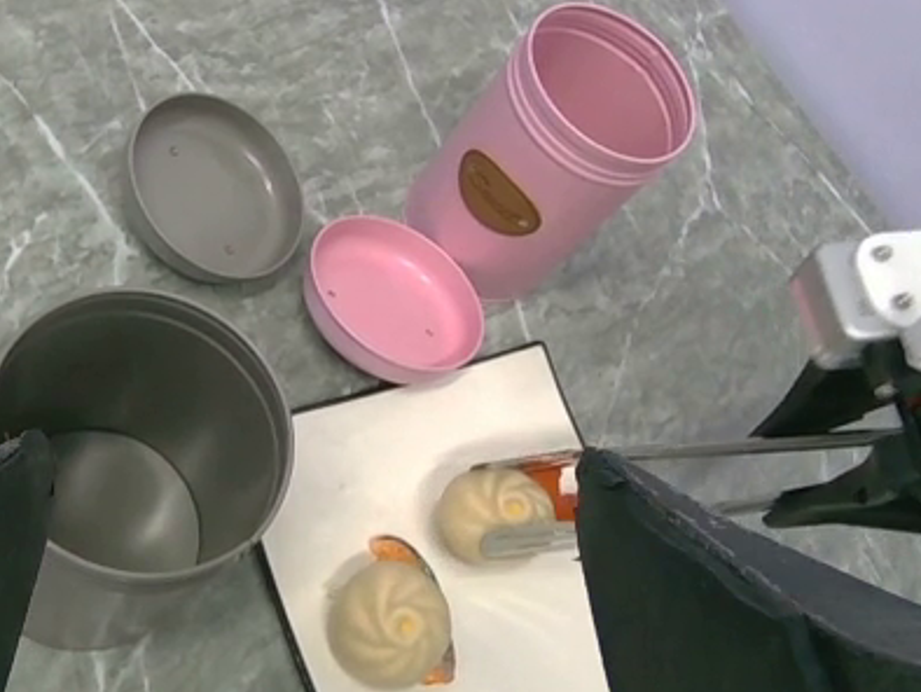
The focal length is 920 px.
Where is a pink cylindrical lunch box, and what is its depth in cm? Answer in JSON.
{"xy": [499, 211], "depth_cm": 51.2}
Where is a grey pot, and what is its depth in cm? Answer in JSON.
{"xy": [160, 410], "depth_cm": 41.1}
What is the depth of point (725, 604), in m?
0.090
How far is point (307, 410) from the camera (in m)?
0.489
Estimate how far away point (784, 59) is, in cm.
85.1
